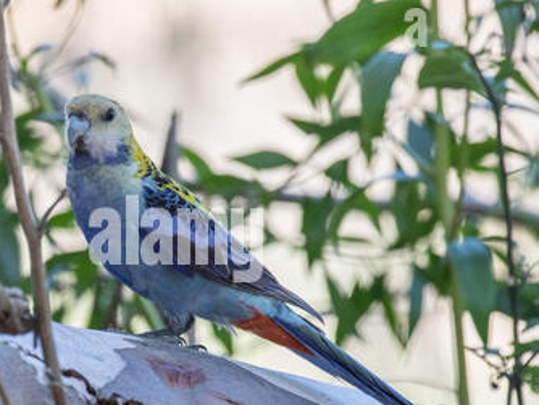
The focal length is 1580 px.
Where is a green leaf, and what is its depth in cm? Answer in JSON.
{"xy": [475, 279], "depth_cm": 96.0}
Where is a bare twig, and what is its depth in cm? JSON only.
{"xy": [510, 236], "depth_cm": 96.3}
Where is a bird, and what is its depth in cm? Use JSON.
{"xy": [210, 262], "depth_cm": 86.2}
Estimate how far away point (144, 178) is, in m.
0.89
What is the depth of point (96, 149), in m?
0.88
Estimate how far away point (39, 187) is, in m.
1.26
